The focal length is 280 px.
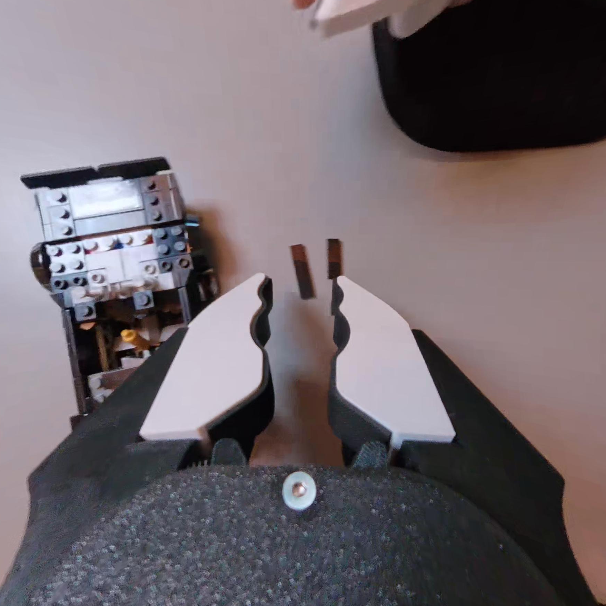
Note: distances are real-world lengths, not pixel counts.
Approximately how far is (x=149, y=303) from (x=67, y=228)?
5.4 centimetres

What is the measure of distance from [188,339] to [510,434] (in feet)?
0.29

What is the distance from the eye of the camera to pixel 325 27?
75 mm

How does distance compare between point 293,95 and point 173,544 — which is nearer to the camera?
point 173,544

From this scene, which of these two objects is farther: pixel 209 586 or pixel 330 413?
pixel 330 413

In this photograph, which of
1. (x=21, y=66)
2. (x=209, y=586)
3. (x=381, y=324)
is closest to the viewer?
(x=209, y=586)

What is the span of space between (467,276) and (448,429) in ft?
0.47

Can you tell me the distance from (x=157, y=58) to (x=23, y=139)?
8.9 cm

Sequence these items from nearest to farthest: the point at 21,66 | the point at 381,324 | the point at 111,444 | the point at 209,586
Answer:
1. the point at 209,586
2. the point at 111,444
3. the point at 381,324
4. the point at 21,66

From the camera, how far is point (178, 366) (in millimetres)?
78

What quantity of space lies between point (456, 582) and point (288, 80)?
22.7 cm

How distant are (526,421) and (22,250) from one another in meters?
0.31

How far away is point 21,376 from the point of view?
0.489 ft

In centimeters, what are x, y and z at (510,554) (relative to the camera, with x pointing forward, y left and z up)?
(4.3, -3.2, -3.8)

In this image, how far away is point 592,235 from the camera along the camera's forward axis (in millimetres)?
189

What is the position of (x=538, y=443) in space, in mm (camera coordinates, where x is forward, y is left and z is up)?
(177, -150, -89)

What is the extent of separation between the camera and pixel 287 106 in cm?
17.3

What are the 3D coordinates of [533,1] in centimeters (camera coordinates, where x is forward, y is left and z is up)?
(17.0, -14.4, 18.9)

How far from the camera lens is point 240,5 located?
173 mm

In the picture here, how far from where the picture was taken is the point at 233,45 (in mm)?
171

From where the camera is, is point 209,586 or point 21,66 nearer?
point 209,586

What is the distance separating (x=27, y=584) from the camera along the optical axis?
1.67 inches

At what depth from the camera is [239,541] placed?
44 mm
